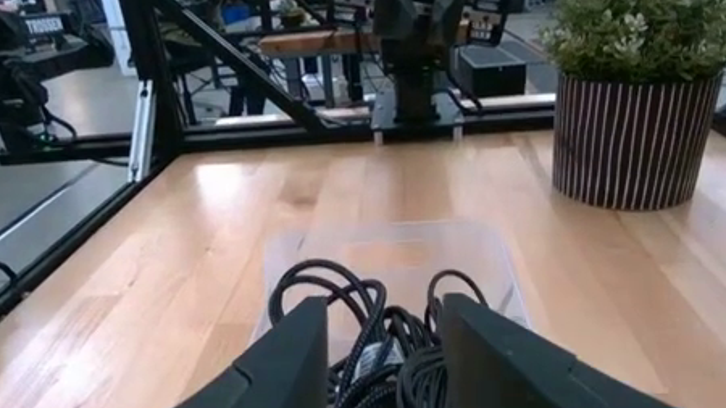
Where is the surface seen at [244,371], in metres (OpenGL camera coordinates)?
(-0.016, -0.023, -0.069)

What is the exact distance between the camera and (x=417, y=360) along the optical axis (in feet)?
0.79

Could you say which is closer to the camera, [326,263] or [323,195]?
[326,263]

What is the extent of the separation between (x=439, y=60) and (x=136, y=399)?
54.6 cm

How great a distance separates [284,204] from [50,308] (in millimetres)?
240

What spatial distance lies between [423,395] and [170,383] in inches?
6.65

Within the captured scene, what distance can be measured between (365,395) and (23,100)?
750 millimetres

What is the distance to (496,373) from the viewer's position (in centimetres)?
8.2

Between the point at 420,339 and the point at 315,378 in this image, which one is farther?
the point at 420,339

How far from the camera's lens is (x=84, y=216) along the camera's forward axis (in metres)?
0.56

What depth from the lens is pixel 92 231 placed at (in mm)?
537

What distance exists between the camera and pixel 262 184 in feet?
2.01

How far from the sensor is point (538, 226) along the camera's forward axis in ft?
1.54

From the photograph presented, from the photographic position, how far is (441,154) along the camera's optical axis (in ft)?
2.17

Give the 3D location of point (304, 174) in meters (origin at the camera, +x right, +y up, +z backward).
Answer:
(-0.071, 0.034, -0.631)

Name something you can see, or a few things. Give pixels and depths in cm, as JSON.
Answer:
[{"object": "little wider", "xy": [381, 365], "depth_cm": 25.8}]

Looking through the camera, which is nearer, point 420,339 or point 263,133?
point 420,339

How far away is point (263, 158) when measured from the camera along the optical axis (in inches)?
27.55
